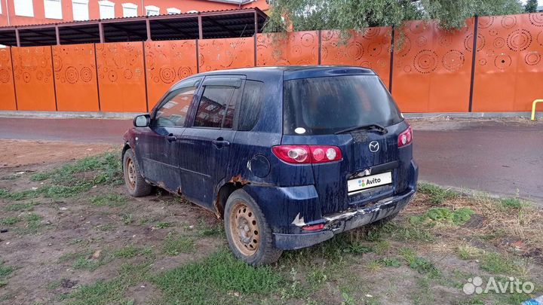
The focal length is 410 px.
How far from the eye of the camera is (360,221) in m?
3.45

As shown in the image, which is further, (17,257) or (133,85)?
(133,85)

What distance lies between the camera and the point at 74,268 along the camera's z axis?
3701mm

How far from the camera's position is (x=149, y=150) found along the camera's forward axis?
16.7ft

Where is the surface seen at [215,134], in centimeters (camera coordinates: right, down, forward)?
(-53, -17, 390)

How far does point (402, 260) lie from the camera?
365 centimetres

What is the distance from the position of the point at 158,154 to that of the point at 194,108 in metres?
0.89

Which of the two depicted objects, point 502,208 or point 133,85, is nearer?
point 502,208

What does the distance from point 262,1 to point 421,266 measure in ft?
100

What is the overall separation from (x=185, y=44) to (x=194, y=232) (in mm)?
12132

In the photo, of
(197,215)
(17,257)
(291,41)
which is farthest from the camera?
(291,41)

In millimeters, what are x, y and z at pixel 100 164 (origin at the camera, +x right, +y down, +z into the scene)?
(-3072, 217, 7398)

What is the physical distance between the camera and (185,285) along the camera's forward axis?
329 cm

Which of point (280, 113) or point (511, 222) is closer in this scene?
point (280, 113)

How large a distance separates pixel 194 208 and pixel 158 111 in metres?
1.30

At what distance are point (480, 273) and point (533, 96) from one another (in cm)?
1041

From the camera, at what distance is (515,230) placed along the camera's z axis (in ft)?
13.3

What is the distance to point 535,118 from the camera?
1160 cm

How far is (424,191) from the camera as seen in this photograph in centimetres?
538

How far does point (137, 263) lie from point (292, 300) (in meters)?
1.53

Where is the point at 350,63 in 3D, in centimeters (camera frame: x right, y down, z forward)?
(252, -284, 1315)

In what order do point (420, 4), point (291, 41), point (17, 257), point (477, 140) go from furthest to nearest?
point (291, 41), point (420, 4), point (477, 140), point (17, 257)

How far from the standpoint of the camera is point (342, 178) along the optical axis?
3301 millimetres
